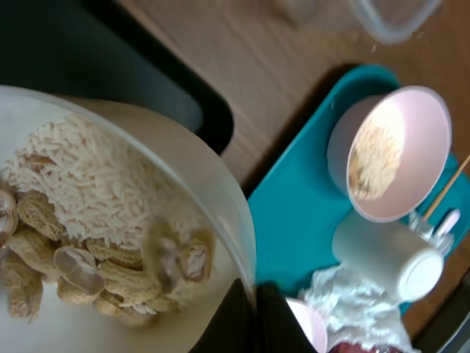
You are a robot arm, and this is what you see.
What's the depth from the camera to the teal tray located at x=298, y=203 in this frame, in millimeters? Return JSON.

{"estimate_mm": 313}

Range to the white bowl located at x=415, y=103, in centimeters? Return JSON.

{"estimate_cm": 27.7}

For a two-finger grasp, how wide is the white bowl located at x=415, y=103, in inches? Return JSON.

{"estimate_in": 4.6}

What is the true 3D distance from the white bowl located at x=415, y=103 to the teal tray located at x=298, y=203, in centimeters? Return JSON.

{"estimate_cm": 13.6}

